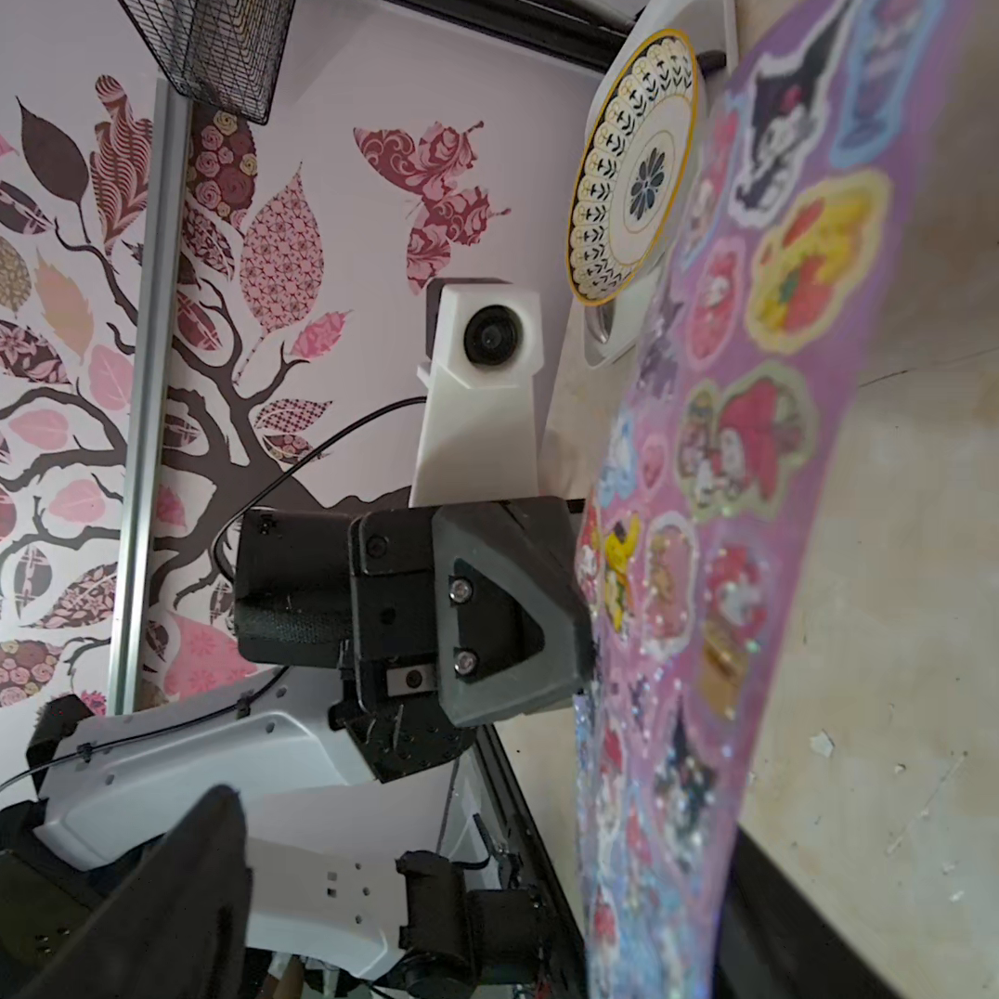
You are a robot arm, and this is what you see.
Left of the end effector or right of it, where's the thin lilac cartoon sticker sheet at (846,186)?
right
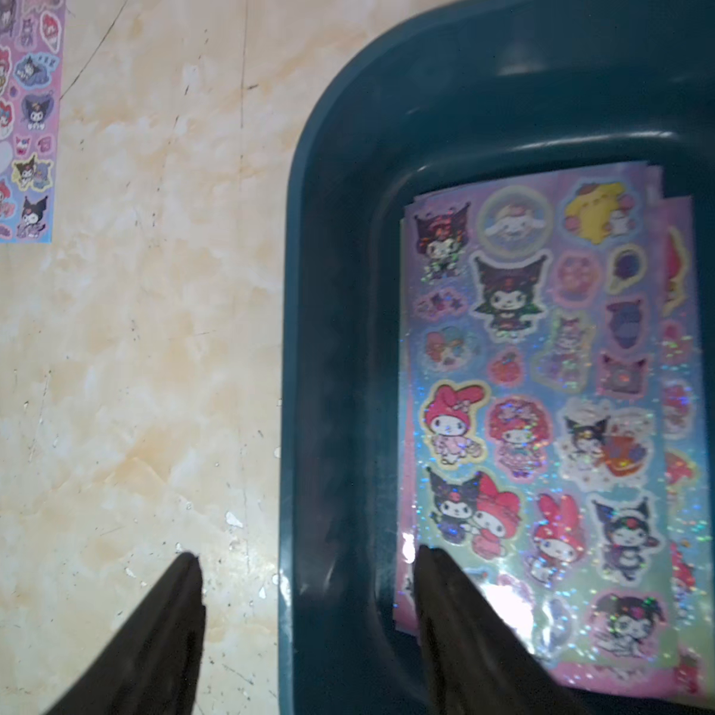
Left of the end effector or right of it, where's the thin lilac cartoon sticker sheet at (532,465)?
right
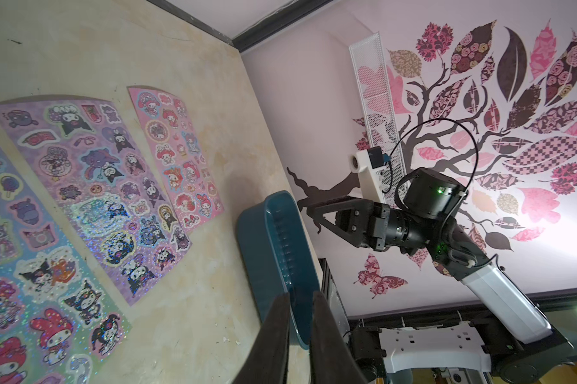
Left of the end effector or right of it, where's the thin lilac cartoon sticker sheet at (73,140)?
left
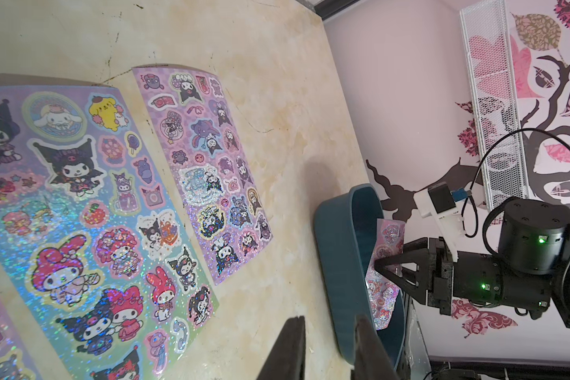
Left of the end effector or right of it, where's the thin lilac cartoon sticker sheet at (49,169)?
left
